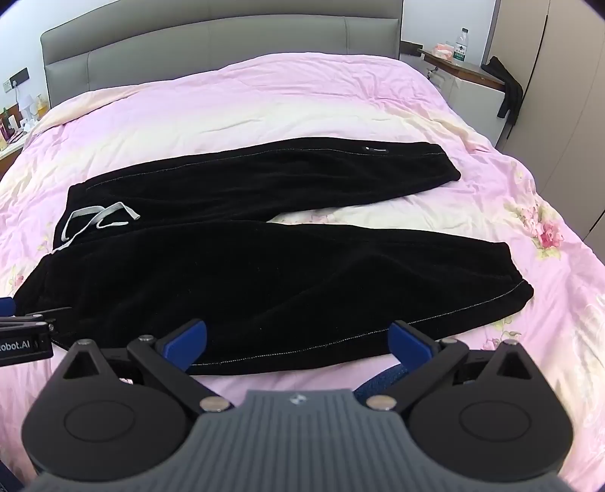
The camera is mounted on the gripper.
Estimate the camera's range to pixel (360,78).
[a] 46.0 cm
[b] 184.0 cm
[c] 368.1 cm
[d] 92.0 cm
[d]

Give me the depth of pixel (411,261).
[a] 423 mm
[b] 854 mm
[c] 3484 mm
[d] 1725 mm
[a]

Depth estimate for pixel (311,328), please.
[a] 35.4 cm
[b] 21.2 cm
[a]

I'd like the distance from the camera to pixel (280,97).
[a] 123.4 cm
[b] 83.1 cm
[b]

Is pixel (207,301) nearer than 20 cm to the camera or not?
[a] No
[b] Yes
[a]

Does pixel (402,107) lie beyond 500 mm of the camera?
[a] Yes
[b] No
[a]

